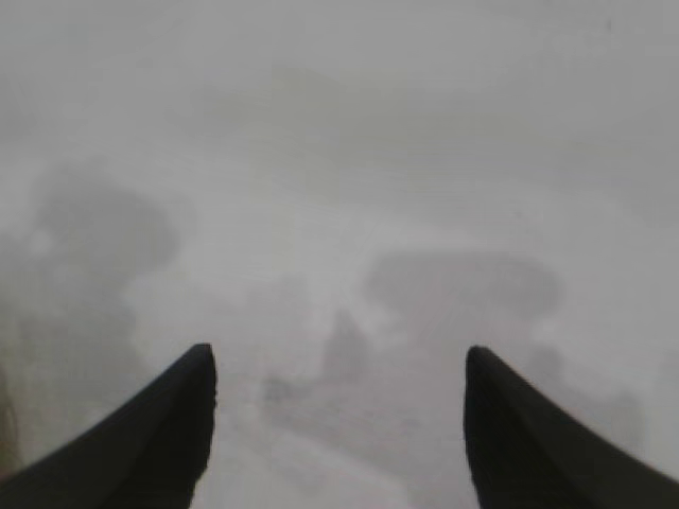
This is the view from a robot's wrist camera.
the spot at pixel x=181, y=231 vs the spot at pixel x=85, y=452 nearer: the spot at pixel x=85, y=452
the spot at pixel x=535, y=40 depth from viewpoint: 11.6 in
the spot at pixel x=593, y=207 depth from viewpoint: 10.6 in
